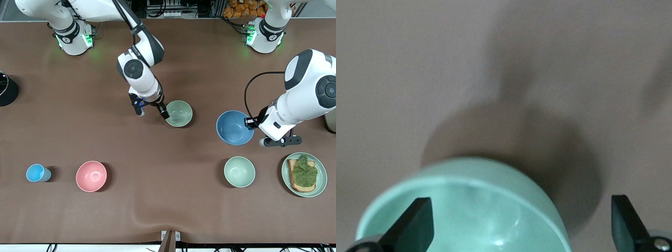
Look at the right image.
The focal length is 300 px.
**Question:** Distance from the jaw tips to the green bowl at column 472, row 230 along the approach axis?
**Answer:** Roughly 6.3 cm.

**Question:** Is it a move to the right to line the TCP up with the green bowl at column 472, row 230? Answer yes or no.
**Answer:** No

